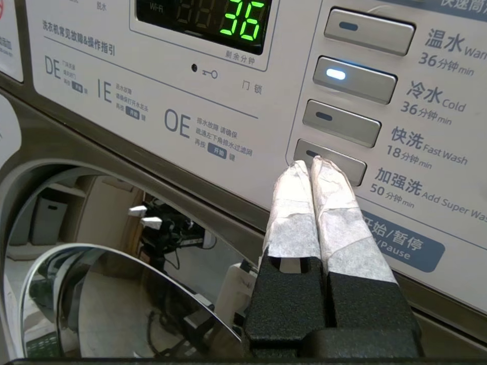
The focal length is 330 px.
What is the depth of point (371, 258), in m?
0.084
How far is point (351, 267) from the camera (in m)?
0.082
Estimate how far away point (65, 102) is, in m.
0.202
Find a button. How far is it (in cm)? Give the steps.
Location: (341, 123)
Edge pixels: (305, 111), (377, 135)
Apparent size = √((377 − 305)² + (135 − 111)²) = 76 px
Real size ≈ 2.9 cm
Distance from the camera = focal length × real size ÷ apparent size = 330 × 2.9 ÷ 76 = 12.6 cm
